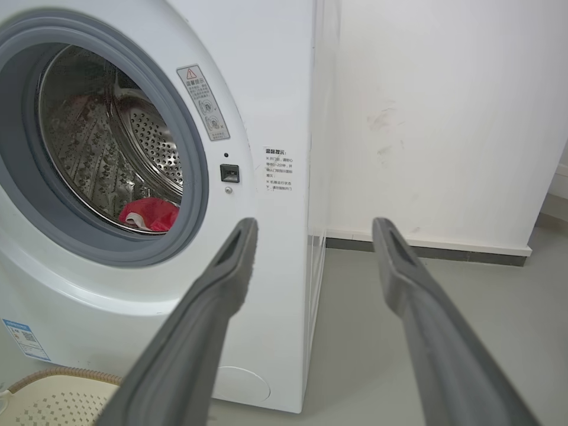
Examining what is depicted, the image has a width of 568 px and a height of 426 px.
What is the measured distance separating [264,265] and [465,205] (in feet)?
2.571

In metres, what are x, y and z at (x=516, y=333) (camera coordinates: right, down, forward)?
(0.605, 0.318, 0.698)

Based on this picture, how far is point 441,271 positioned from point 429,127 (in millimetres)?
470

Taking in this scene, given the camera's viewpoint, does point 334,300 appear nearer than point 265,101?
No

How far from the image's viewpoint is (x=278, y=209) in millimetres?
349

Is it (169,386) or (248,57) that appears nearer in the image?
(169,386)

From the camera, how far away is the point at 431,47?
0.727 meters

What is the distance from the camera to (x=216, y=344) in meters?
0.075

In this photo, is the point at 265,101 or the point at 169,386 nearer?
the point at 169,386

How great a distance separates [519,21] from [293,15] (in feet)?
2.488

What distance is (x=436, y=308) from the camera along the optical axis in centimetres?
7.1

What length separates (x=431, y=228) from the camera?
94.0 centimetres

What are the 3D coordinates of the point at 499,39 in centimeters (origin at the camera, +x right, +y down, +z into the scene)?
(54.9, -44.6, 67.7)

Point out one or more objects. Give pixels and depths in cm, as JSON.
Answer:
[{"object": "clothes", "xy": [151, 214], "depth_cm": 61.3}]

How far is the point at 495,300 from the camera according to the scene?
80.3 centimetres

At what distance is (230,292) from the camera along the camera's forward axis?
84mm

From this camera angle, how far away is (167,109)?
340 millimetres

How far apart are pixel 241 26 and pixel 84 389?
59.8 centimetres
